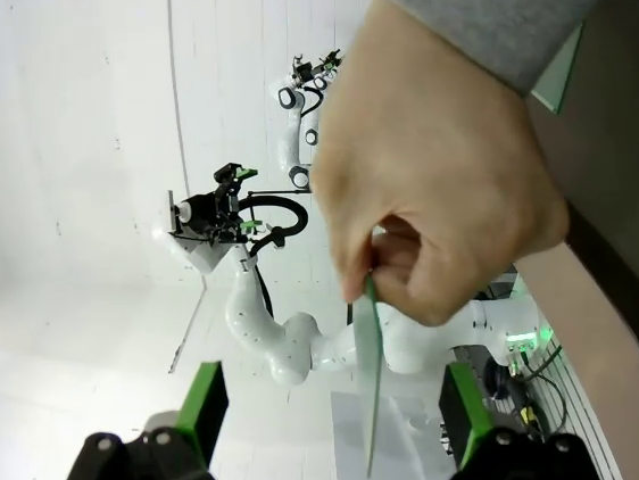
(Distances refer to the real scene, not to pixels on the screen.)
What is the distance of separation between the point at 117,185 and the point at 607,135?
11.984ft

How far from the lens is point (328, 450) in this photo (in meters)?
2.423

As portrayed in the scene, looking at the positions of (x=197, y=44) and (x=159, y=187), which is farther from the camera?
(x=159, y=187)

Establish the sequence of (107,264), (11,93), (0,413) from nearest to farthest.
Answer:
(0,413), (11,93), (107,264)

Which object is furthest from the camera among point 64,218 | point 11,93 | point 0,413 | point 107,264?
point 107,264

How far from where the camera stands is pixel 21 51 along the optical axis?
2.582 metres

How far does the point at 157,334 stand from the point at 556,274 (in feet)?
10.989

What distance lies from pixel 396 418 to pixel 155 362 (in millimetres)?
2427

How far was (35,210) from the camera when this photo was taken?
3398mm

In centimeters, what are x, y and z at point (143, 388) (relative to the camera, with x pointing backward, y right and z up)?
(-281.3, -136.9, -113.5)

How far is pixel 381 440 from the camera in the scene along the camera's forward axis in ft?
3.793

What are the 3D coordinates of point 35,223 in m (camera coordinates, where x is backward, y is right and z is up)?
(-3.473, -2.909, 0.200)

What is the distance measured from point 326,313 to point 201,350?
1169 millimetres

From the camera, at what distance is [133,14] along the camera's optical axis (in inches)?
99.49

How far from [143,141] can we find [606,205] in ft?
11.045

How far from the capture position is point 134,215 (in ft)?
11.265

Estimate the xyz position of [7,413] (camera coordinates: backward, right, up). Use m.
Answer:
(-2.412, -2.579, -1.382)

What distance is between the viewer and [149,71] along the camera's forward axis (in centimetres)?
277.3

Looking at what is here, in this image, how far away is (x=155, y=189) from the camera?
3303 millimetres

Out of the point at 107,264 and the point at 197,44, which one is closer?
the point at 197,44

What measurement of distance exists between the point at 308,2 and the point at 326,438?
9.889ft

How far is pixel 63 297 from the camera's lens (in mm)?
3676

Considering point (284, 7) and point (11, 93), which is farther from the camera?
point (11, 93)
